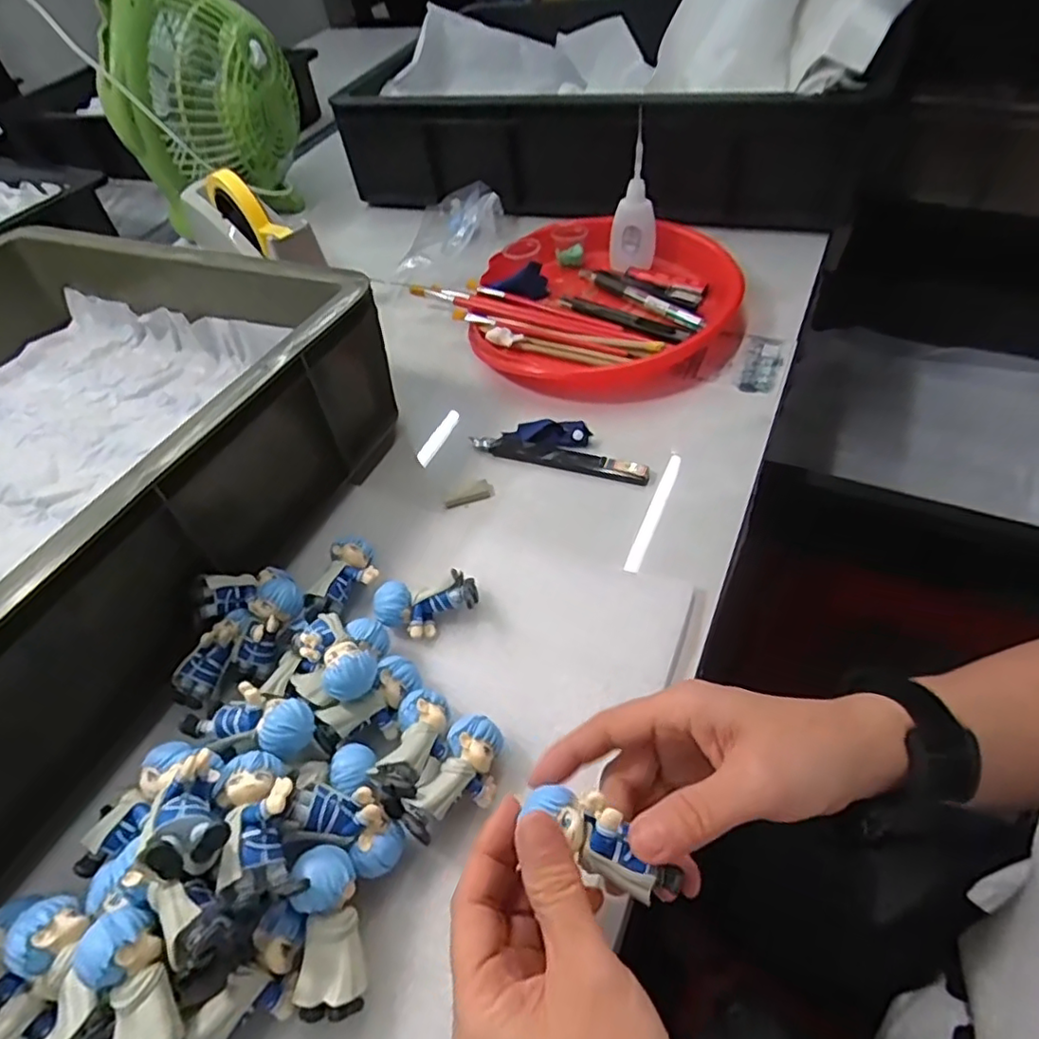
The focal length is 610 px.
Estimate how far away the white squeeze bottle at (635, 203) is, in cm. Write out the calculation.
Edge pixels: (639, 107), (639, 269)
Physical size: about 15.6 cm
Size in the image = 269 - 107 = 162 px
Distance from the camera = focal length * physical size / size in the image = 610 * 15.6 / 162 = 58.7 cm
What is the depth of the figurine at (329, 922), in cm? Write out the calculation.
Edge pixels: (326, 844), (331, 1021)
Physical size: about 7.4 cm
Size in the image = sqrt((331 - 326)^2 + (1021 - 844)^2) = 177 px
Distance from the camera = focal length * physical size / size in the image = 610 * 7.4 / 177 = 25.5 cm
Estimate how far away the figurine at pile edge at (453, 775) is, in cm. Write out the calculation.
Edge pixels: (493, 721), (419, 842)
Physical size: about 7.1 cm
Size in the image = sqrt((493 - 419)^2 + (842 - 721)^2) = 142 px
Distance from the camera = focal length * physical size / size in the image = 610 * 7.1 / 142 = 30.5 cm
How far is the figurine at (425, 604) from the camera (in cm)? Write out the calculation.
Edge pixels: (373, 614), (479, 596)
Physical size: about 6.5 cm
Size in the image = sqrt((479 - 373)^2 + (614 - 596)^2) = 108 px
Distance from the camera = focal length * physical size / size in the image = 610 * 6.5 / 108 = 36.7 cm
